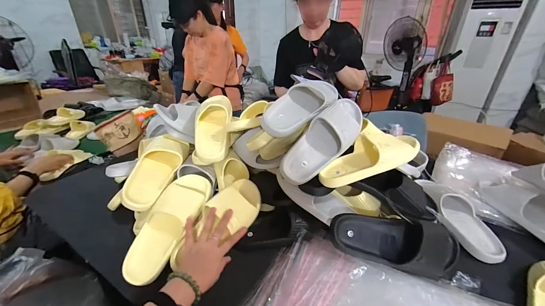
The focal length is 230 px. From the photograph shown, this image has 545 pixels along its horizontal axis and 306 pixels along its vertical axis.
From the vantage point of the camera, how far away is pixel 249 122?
2.059 feet

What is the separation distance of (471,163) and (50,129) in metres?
2.072

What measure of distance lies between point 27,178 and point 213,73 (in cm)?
102.0

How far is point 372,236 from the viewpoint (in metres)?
0.505

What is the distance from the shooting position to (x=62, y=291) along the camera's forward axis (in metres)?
0.694

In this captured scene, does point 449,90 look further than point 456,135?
Yes

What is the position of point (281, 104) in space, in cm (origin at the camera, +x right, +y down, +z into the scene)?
(2.3, -12.0, 57.1)

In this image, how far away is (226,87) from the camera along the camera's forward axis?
5.152 feet

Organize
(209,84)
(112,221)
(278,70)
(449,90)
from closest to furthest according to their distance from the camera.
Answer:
(112,221)
(278,70)
(209,84)
(449,90)

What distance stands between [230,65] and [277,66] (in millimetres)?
438

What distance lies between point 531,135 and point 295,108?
2382 mm

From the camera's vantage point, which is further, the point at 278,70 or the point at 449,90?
the point at 449,90

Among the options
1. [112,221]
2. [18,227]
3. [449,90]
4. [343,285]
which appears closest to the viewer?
[343,285]

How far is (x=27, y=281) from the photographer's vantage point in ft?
2.004

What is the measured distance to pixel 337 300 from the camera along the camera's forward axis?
0.428 meters

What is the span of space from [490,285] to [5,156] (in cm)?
180.9

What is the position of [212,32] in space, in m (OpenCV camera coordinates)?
(-0.374, -0.749, 1.432)

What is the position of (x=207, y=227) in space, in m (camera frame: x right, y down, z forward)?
(-0.142, 0.164, 0.506)

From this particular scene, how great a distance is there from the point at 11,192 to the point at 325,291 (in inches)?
42.22

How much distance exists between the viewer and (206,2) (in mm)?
1366

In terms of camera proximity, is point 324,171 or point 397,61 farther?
point 397,61

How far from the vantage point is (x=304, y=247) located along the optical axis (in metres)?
0.542

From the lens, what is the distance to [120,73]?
7.107 feet
